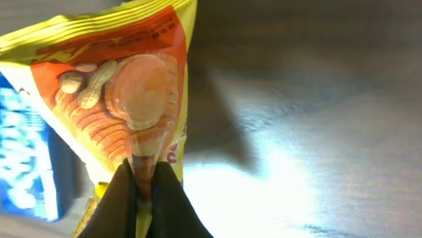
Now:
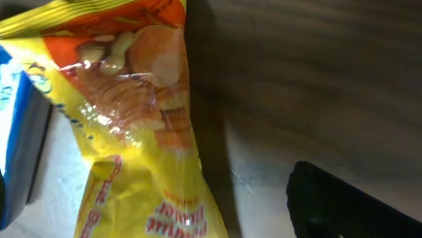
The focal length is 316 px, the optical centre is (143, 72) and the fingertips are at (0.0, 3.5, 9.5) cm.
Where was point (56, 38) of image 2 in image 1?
[42, 64]
